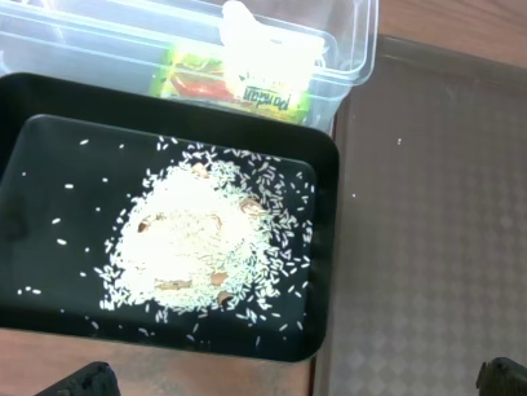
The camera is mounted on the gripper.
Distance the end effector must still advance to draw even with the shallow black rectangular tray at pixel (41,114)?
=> 28.2 cm
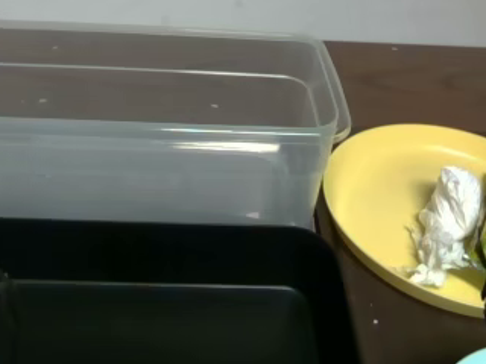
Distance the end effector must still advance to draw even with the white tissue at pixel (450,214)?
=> 18.9 cm
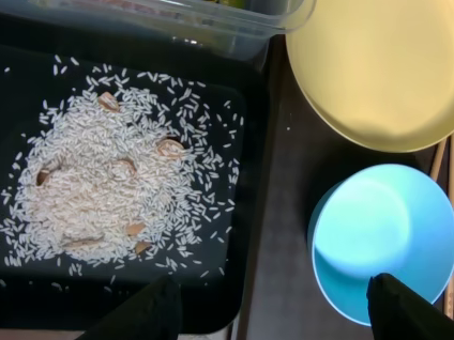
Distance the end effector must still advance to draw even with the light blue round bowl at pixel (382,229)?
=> 17.8 cm
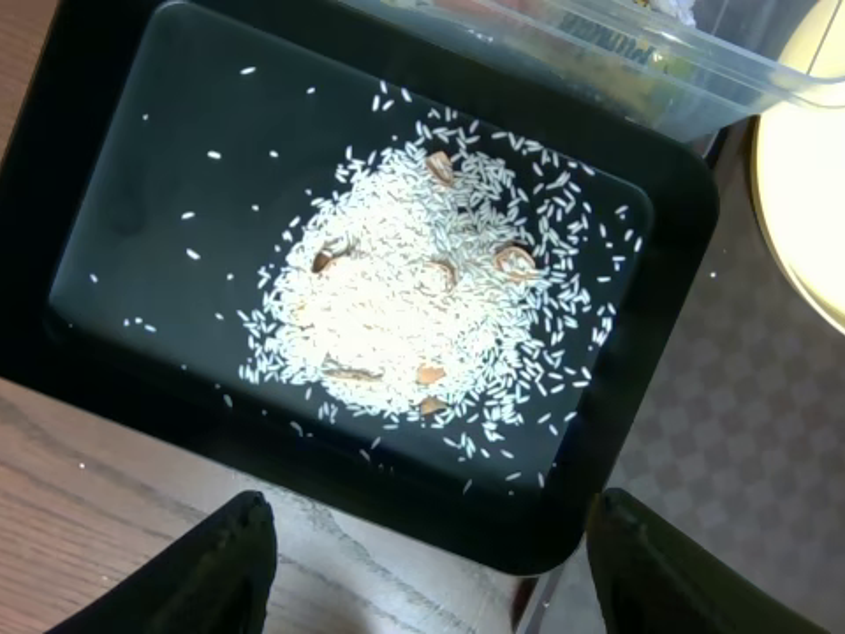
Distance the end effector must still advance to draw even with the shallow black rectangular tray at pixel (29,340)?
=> 15.3 cm
